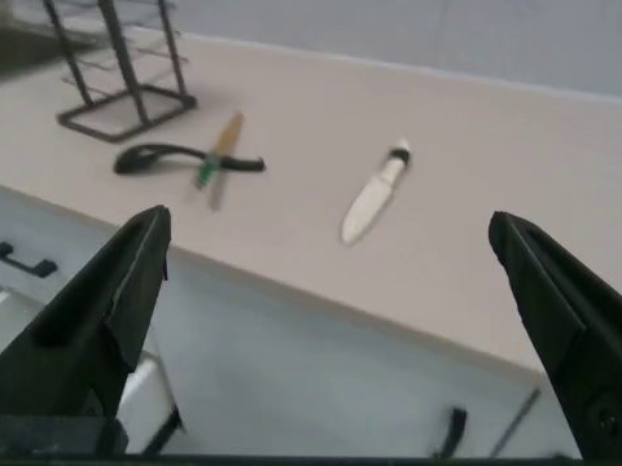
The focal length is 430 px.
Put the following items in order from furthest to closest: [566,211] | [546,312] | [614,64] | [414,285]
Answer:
[614,64] → [566,211] → [414,285] → [546,312]

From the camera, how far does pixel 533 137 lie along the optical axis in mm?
579

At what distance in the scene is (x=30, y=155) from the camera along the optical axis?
462 millimetres

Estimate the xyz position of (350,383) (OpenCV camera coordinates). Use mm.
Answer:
(39, 148, 414)

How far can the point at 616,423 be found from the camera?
0.076 meters

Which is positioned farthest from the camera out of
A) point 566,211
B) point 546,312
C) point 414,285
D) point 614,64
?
point 614,64

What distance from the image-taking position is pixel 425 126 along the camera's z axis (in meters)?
0.597

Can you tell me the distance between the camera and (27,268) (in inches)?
19.81

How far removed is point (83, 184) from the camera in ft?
1.392

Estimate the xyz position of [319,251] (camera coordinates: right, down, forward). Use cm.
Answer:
(0.7, 1.6, 36.9)

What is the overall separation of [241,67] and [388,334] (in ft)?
2.008

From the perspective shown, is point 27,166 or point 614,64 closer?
point 27,166

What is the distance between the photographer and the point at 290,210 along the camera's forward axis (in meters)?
0.416

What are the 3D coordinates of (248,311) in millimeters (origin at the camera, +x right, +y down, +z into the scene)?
(-59, 74, 396)

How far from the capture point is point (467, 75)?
75.2cm

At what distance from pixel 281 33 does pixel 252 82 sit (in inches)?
7.22

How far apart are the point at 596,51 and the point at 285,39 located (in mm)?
534

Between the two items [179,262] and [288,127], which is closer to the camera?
[179,262]

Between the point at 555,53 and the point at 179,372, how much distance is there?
0.753m

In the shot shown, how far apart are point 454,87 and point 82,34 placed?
787mm

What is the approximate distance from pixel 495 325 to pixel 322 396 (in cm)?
21.1

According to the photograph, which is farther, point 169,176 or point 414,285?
point 169,176

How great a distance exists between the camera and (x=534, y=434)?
0.367 metres
